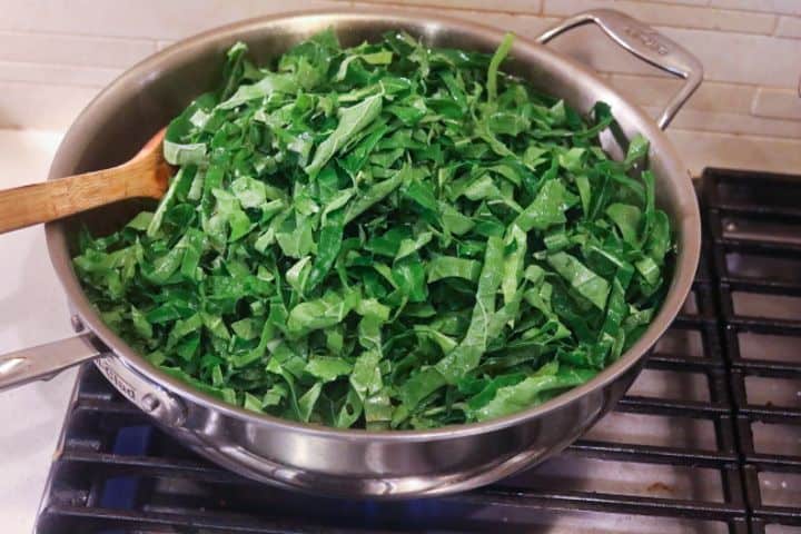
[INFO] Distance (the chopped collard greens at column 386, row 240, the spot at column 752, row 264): 11in
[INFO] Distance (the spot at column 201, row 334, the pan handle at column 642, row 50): 12in
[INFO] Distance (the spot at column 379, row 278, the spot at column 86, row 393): 7in
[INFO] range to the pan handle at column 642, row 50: 31in
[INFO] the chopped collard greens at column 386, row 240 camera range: 27in
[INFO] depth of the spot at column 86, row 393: 29in
